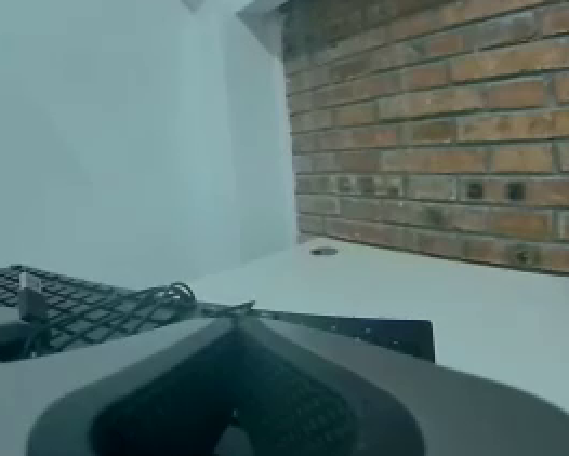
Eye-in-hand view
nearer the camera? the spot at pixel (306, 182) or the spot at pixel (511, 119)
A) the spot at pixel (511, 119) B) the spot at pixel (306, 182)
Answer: A
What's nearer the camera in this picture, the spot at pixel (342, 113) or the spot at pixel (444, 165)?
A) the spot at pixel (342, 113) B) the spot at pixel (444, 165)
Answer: B
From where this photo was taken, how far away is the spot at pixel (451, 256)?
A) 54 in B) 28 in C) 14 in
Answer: B
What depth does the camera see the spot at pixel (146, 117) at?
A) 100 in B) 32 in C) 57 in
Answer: B
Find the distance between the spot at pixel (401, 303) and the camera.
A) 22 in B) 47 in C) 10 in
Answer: A
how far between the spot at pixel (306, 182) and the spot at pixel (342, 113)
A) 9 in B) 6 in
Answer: A
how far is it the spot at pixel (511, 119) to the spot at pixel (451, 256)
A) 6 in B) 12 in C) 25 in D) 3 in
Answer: B
